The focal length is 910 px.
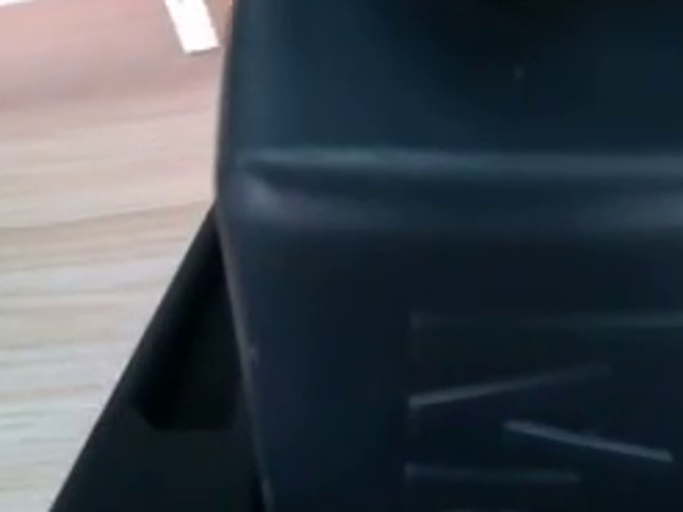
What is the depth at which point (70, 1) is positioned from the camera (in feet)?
1.740

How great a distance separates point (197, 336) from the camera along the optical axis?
3.57 inches

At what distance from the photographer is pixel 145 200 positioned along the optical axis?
353 millimetres

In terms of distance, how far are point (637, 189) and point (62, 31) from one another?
501 mm

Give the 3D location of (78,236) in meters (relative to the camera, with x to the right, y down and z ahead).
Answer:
(-0.099, -0.008, 0.345)

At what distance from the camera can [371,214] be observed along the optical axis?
0.157ft

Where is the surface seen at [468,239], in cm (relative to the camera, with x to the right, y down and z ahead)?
(0.7, -0.1, 4.8)

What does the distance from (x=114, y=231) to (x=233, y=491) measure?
27.8cm

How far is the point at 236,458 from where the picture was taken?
0.258 ft

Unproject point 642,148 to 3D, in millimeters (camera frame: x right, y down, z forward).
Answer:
(16, -6, 47)

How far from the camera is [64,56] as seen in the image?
47.5 cm

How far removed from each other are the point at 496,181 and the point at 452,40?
0.011 m

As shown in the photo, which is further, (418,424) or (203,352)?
(203,352)

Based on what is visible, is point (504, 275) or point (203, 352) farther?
point (203, 352)

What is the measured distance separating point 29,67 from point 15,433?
0.259 m

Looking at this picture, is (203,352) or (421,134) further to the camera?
(203,352)

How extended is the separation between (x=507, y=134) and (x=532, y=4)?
0.011 m

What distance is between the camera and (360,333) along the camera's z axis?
0.054 m

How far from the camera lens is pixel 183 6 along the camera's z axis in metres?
0.427

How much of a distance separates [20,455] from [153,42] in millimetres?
254

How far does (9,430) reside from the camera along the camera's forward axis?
0.276 meters
